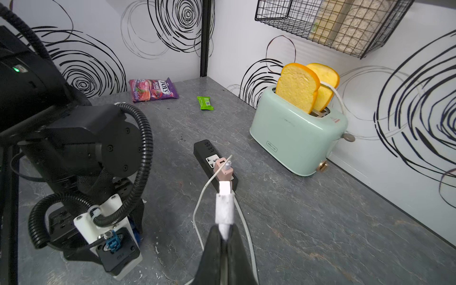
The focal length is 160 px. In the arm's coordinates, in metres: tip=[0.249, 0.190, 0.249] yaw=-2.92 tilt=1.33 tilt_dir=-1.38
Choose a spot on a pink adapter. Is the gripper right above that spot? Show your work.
Pink adapter: pixel (223, 172)
Where the gripper would land: (224, 232)
Gap right in the image ≈ 0.018 m
Gap up in the image ≈ 0.177 m
Image right, in the arm's axes = (cos(yaw), sin(yaw)) = (cos(-2.92), sin(-2.92)) = (-0.976, -0.220)
Image up, in the arm's axes = (-sin(yaw), cos(yaw)) = (0.220, -0.976)
Move = gap right * image right + gap up * image up = 0.018 * (-0.976, -0.220) + 0.177 * (0.220, -0.976) = (0.021, -0.177) m
Goal = tip + move = (0.249, 0.190) + (0.021, -0.177) = (0.270, 0.013) m
Length of the move = sqrt(0.021^2 + (-0.177)^2) = 0.178 m
Lined up (within 0.02 m)? 0.178 >= 0.02, so no
